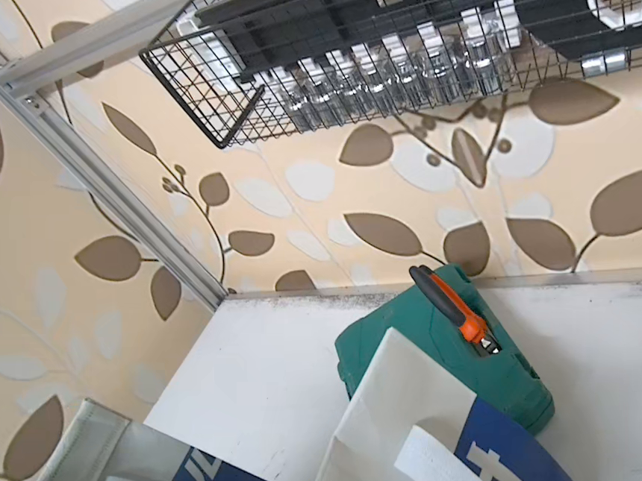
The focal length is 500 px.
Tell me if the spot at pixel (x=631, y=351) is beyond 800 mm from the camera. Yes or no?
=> No.
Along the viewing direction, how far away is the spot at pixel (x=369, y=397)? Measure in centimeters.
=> 27.6 cm.
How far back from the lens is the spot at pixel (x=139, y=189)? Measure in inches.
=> 34.7 in.
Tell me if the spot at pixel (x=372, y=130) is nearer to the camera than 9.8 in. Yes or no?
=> No.
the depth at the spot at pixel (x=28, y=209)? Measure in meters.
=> 0.841 m.
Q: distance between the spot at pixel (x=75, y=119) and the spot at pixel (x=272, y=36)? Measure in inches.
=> 21.5 in.
